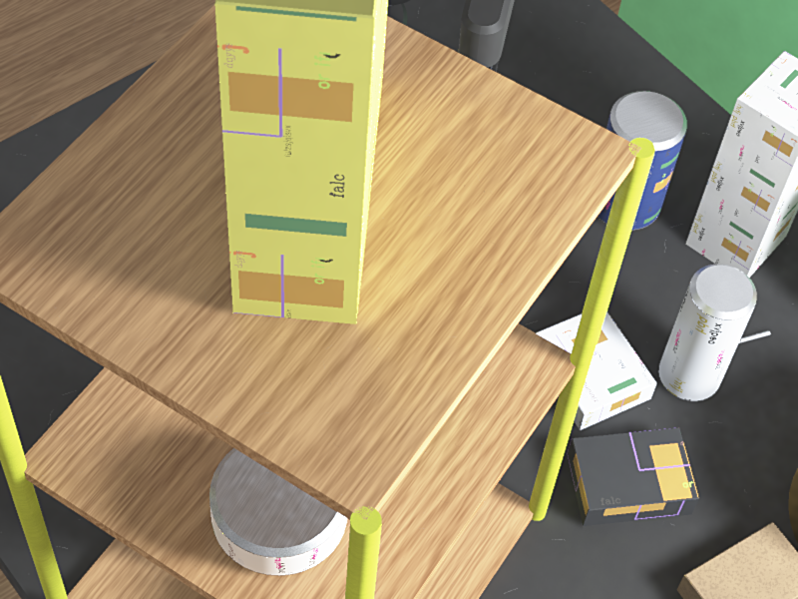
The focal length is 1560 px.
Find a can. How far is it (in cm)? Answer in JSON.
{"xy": [706, 331], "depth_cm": 123.1}
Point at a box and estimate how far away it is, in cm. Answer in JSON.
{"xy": [631, 476], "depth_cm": 124.5}
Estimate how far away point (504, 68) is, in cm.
152.1
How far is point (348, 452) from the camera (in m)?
0.756
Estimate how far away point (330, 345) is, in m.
0.789
